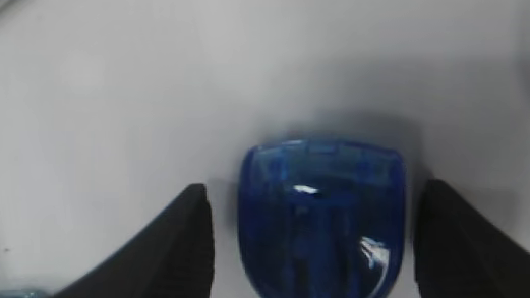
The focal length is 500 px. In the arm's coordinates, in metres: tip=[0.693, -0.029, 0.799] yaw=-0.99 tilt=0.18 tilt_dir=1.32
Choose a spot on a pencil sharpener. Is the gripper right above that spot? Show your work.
Pencil sharpener: at (322, 234)
Going straight down, the gripper lands at: (311, 196)
Error right in the image ≈ 0.004 m
Error up in the image ≈ -0.001 m
Image right, in the arm's axes = (cos(yaw), sin(yaw)) = (cos(-0.99), sin(-0.99)) = (0.549, -0.836)
Image up, in the arm's axes = (-sin(yaw), cos(yaw)) = (0.836, 0.549)
Move = error right × image right + error up × image up = 0.004 × (0.549, -0.836) + (-0.001) × (0.836, 0.549) = (0.001, -0.004) m
Target = tip + move = (0.693, -0.029) + (0.001, -0.004) = (0.694, -0.033) m
Distance to move = √(0.001² + (-0.004)²) = 0.004 m
Lined up (within 0.02 m)? 0.004 < 0.02, so yes
